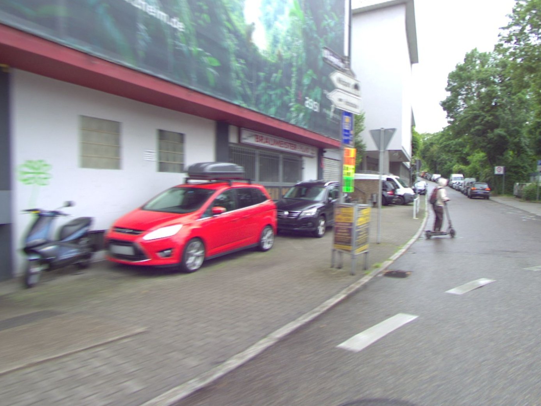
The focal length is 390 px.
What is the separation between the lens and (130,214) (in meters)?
7.78

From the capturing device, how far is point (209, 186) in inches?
328

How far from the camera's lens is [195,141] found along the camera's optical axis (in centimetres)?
1053

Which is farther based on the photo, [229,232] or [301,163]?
[301,163]

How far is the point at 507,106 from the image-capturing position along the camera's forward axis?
40.8 meters

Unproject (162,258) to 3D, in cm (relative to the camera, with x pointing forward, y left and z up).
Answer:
(677, 185, -92)

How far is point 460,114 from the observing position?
44030 millimetres

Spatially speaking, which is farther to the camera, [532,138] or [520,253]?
[532,138]

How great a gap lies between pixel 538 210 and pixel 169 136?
76.1 feet

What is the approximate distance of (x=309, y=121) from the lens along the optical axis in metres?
14.6

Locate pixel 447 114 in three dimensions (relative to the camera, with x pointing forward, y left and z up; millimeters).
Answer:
(50983, -23714, 11359)

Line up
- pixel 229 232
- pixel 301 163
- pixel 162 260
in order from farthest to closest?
pixel 301 163 > pixel 229 232 > pixel 162 260

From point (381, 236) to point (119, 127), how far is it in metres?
8.14

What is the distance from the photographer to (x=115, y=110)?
27.2 feet

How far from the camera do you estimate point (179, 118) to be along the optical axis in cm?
1000

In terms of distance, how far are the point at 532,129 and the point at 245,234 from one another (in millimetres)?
34906

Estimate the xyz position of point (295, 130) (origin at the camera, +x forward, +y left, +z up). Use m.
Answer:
(13.60, -0.87, 2.43)

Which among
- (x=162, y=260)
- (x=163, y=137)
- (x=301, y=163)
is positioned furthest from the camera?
(x=301, y=163)

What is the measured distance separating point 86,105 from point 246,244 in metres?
4.23

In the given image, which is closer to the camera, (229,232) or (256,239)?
(229,232)

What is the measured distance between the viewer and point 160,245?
6.73 meters

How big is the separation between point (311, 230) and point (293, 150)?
15.8 feet

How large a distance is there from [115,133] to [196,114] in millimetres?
2584
